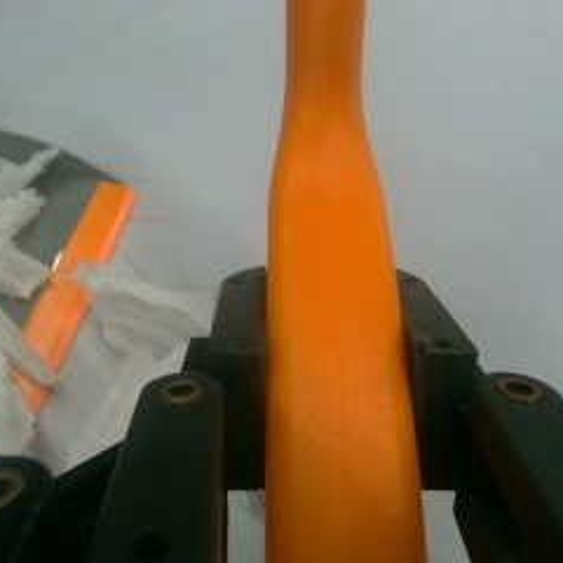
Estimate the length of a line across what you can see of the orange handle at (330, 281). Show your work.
Real size ≈ 2.2 cm
Endpoints: (269, 283), (395, 279)
Size in the image = sqrt((395 - 269)^2 + (283 - 279)^2) = 126 px
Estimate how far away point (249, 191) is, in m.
0.223
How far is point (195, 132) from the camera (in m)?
0.247
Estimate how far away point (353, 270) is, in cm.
9.1
